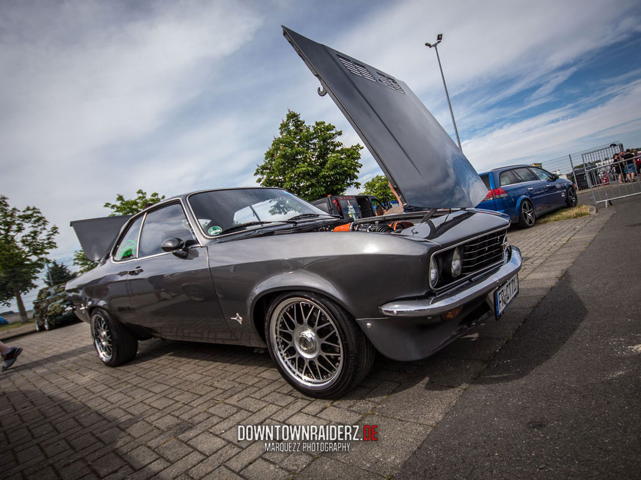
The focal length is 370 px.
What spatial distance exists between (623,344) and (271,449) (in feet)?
7.39

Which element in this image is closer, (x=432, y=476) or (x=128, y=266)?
(x=432, y=476)

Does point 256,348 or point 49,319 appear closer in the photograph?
point 256,348

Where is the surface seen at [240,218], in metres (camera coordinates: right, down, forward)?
(-0.70, -0.19, 3.20)

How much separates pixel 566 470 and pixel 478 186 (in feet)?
9.50

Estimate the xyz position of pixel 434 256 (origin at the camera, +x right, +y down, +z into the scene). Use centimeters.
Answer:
(64, 9, 210)

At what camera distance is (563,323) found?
2.92m

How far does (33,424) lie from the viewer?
2.98 meters

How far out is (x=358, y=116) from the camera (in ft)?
9.26

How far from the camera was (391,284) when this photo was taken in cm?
205

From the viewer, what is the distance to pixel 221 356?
12.7 ft

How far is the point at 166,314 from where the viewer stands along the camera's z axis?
3334mm

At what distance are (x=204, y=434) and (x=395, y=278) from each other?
4.97 feet

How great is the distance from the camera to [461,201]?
317cm

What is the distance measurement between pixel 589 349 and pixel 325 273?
69.3 inches

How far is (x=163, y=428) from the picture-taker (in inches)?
96.6

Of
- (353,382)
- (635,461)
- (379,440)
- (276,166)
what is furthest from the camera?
(276,166)

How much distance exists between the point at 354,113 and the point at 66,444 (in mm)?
3123

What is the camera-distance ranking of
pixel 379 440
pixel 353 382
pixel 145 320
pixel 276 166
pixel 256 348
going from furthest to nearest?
pixel 276 166
pixel 145 320
pixel 256 348
pixel 353 382
pixel 379 440

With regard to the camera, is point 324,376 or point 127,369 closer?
point 324,376

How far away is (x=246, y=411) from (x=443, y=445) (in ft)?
4.27

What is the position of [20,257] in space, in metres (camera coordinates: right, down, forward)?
(-16.58, 0.97, 19.79)

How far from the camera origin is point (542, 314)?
3191mm
